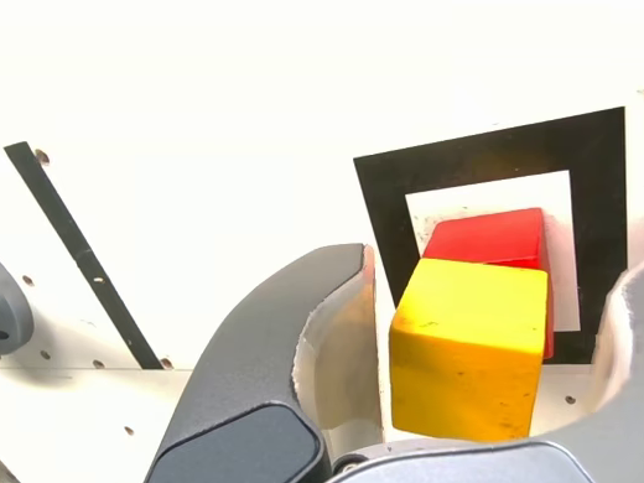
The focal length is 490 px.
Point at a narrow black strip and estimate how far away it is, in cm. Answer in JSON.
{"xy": [82, 256], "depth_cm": 27.8}
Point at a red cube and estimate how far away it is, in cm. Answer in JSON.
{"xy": [491, 235], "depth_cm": 17.3}
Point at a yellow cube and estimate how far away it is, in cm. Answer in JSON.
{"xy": [469, 348], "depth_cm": 12.5}
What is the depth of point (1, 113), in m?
0.239
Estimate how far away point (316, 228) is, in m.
0.217
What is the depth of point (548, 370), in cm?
21.9
